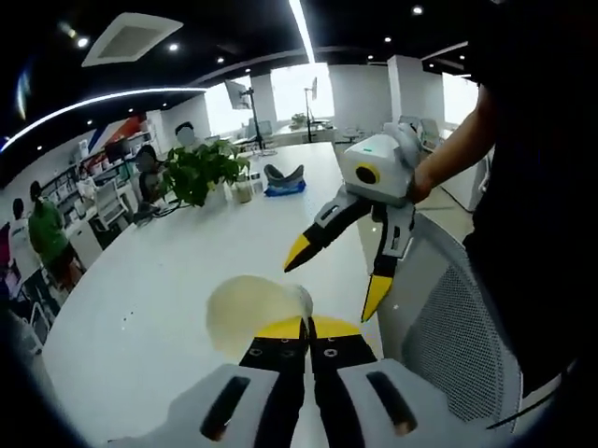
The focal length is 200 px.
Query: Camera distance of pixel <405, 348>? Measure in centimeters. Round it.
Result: Its depth is about 26 cm.
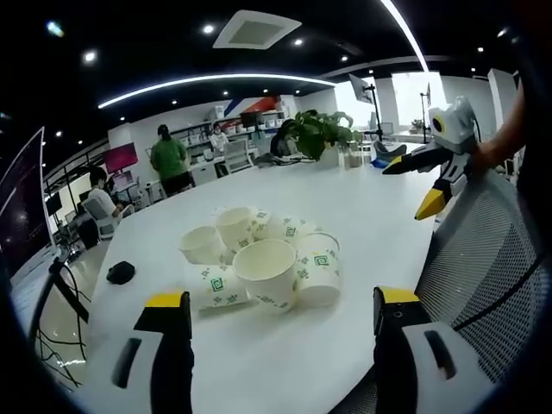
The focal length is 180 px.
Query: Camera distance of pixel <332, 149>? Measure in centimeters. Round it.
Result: Its depth is about 87 cm.
